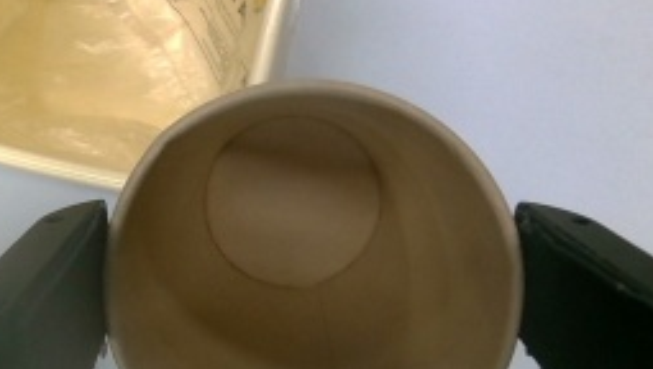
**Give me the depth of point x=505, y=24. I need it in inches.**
roughly 15.7 inches

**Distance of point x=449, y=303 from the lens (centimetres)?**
roughly 10.4 centimetres

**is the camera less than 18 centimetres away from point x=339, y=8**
nope

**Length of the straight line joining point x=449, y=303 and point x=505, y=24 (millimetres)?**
roughly 338 millimetres

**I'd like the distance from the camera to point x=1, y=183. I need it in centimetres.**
roughly 36.3 centimetres

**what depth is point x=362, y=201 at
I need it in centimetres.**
roughly 16.8 centimetres

